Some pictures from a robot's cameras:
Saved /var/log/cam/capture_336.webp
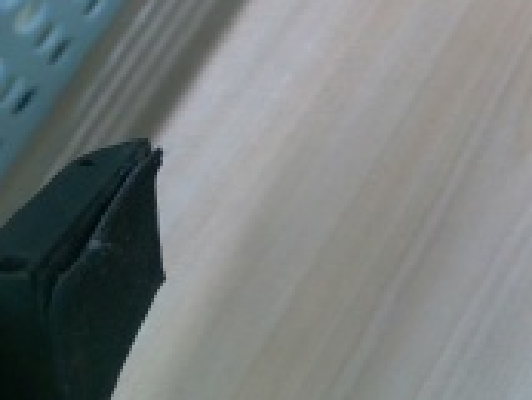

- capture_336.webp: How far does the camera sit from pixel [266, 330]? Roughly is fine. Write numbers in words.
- nineteen centimetres
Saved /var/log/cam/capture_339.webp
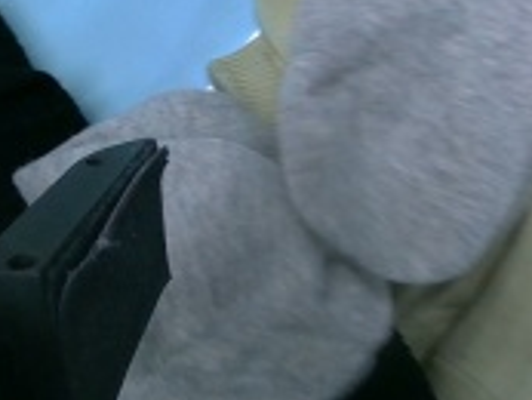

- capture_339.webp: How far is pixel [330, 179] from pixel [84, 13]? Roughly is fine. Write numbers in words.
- nine centimetres
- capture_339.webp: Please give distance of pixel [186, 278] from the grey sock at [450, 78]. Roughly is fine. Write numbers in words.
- eight centimetres
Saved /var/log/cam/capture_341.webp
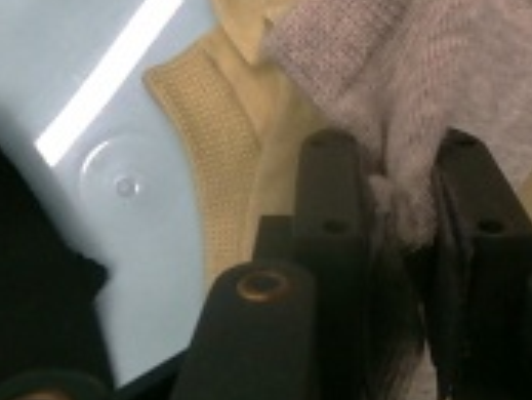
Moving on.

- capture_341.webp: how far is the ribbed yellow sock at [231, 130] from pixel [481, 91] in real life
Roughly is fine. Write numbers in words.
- seven centimetres
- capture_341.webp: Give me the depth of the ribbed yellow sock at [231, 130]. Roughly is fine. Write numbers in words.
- sixteen centimetres
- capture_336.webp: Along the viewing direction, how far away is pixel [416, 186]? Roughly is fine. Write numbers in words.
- twenty centimetres
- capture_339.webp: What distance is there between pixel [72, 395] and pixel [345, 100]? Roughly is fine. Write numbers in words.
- nine centimetres
